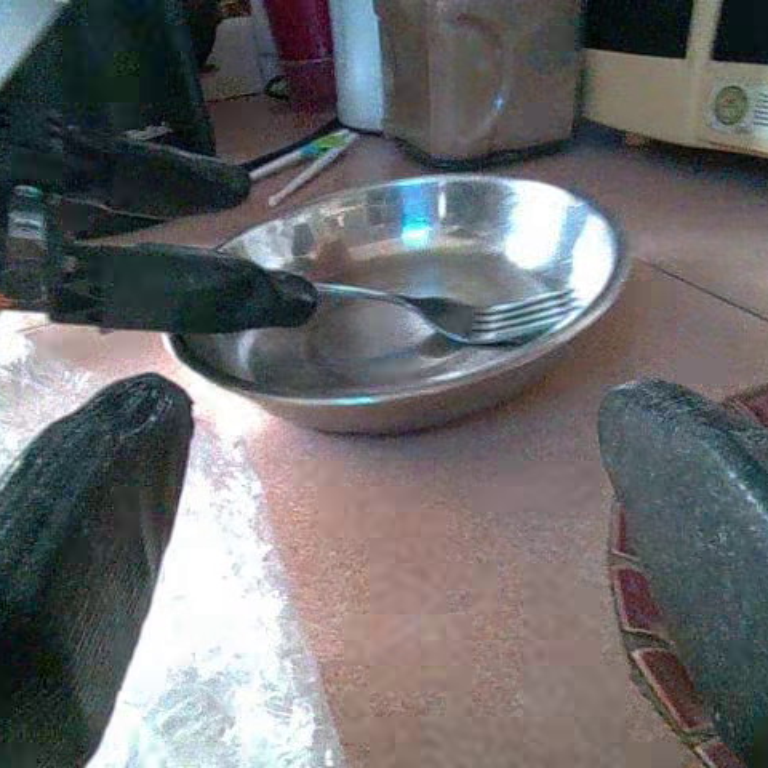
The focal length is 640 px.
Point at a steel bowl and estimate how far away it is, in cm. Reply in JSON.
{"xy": [471, 239], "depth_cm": 27.5}
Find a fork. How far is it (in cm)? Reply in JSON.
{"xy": [514, 320], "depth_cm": 23.8}
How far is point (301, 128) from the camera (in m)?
0.557
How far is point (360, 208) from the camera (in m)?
0.287
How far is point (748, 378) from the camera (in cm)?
21.0
